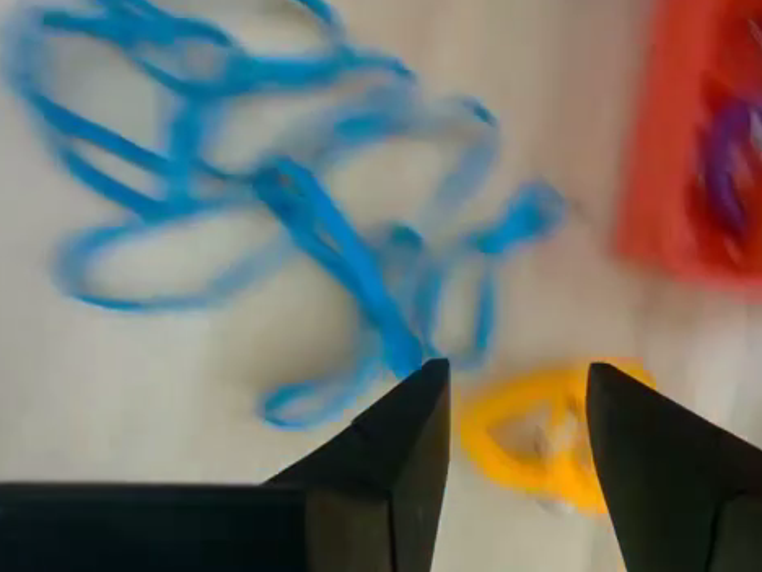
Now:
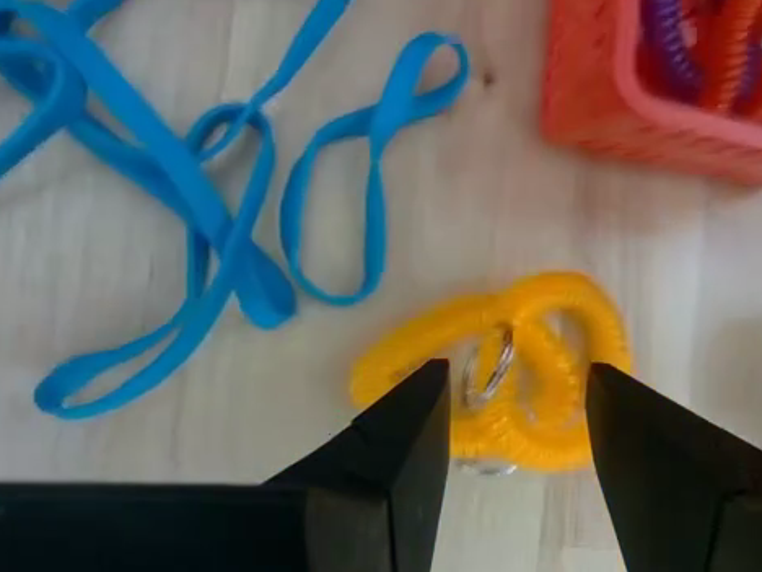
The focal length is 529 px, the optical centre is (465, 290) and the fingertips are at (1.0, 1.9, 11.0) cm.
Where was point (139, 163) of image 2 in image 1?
[338, 264]
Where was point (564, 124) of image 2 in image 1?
[634, 253]
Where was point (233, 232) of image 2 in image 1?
[389, 312]
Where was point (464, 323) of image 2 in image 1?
[543, 388]
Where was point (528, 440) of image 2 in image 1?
[583, 488]
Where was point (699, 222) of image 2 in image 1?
[741, 330]
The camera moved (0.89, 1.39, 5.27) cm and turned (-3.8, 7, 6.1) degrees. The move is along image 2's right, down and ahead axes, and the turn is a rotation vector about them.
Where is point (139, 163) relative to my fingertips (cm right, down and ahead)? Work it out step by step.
In image 1: (338, 264)
Lens distortion: small
With the camera's turn undone = (338, 264) rotated by (3.8, -7, -6.1) degrees = (262, 245)
Shift in x = 262 − 139 = 123 px
Pixels from centre = 262 − 465 = -203 px
Depth = (focal length × move right − pixels from centre × move ahead) / shift = (529 × 0.89 − (-203) × 5.27) / 123 = (470.81 − (-1069.81)) / 123 = 1540.62 / 123 = 12.5 cm
Right of the camera = (x − centre x) × depth / focal length = (139 − 465) × 12.5 / 529 = -7.7 cm
Down from the camera = (y − centre y) × depth / focal length = (163 − 290) × 12.5 / 529 = -3.0 cm
Offset = (right, down, depth) − fingertips = (-7.7, -3.0, 12.5) − (1.0, 1.9, 11.0) = (-8.7, -4.9, 1.5) cm
If I closed now, would that point be between the fingertips? no
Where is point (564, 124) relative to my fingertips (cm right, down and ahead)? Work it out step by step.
In image 1: (634, 253)
Lens distortion: small
With the camera's turn undone = (634, 253) rotated by (3.8, -7, -6.1) degrees = (560, 205)
Shift in y = 205 − 124 = 81 px
Pixels from centre = 205 − 290 = -85 px
Depth = (focal length × move down − pixels from centre × move ahead) / shift = (529 × 1.39 − (-85) × 5.27) / 81 = (735.31 − (-447.95)) / 81 = 1183.26 / 81 = 14.6 cm
Right of the camera = (x − centre x) × depth / focal length = (564 − 465) × 14.6 / 529 = 2.7 cm
Down from the camera = (y − centre y) × depth / focal length = (124 − 290) × 14.6 / 529 = -4.6 cm
Offset = (right, down, depth) − fingertips = (2.7, -4.6, 14.6) − (1.0, 1.9, 11.0) = (1.7, -6.5, 3.6) cm
If I closed now, would that point be between the fingertips? no
